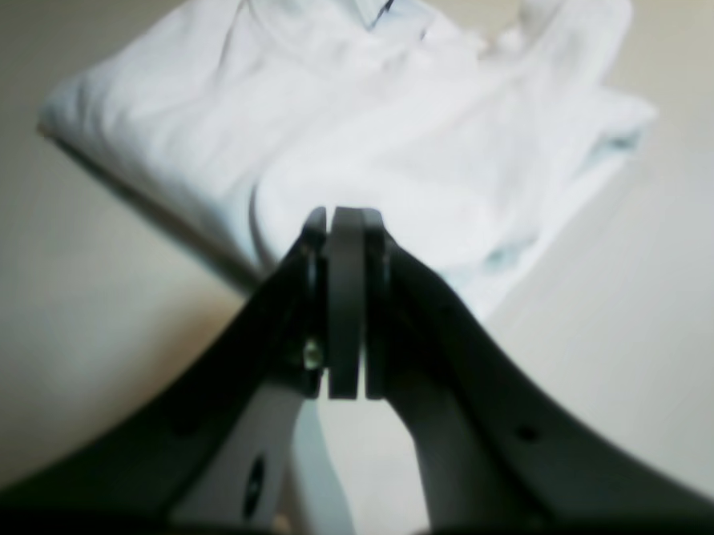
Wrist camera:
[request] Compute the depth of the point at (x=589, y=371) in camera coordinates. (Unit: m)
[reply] roughly 0.170 meters
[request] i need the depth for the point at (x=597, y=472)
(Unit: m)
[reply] roughly 0.050 meters
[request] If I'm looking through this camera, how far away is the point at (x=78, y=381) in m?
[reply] roughly 0.158 meters
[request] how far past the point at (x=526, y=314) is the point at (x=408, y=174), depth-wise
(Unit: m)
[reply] roughly 0.042 meters
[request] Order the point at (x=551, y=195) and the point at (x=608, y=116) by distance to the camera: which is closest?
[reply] the point at (x=551, y=195)
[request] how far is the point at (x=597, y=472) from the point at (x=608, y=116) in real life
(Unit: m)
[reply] roughly 0.271 meters
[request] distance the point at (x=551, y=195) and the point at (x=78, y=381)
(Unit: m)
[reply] roughly 0.225 meters
